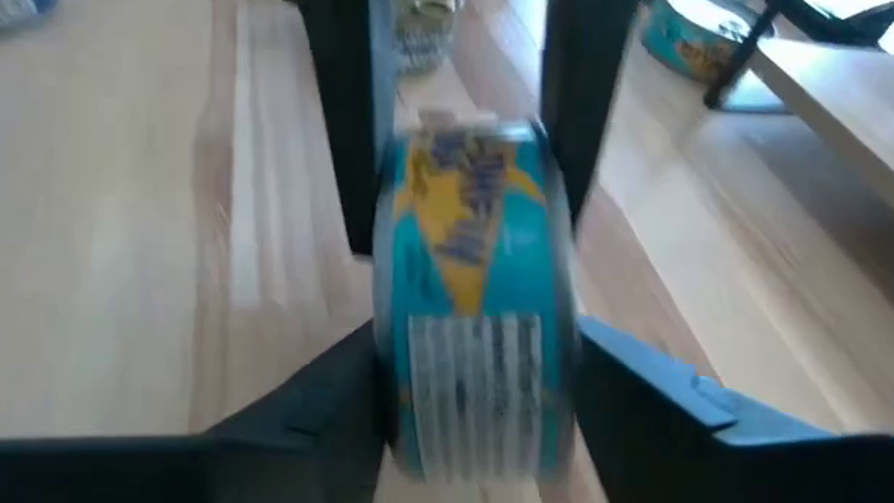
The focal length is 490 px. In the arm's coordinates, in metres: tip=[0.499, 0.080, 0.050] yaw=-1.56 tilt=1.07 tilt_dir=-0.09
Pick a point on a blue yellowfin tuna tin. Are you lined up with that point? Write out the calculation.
Blue yellowfin tuna tin: pixel (471, 281)
Going straight down, the gripper lands at: (486, 333)
Offset right in the picture ≈ -0.011 m
Offset up in the picture ≈ -0.009 m (measured parallel to the ground, though from here the point appears above the landing spot)
Picture right, in the arm's axes = (cos(yaw), sin(yaw)) = (cos(-1.56), sin(-1.56)) = (0.011, -1.000)
Picture up, in the arm's axes = (-sin(yaw), cos(yaw)) = (1.000, 0.011)
Move = offset right × picture right + offset up × picture up = -0.011 × (0.011, -1.000) + (-0.009) × (1.000, 0.011) = (-0.009, 0.011) m
Target = tip + move = (0.499, 0.080) + (-0.009, 0.011) = (0.490, 0.091) m
Distance to move = √((-0.009)² + 0.011²) = 0.014 m
Lined up (within 0.02 m)? 0.014 < 0.02, so yes
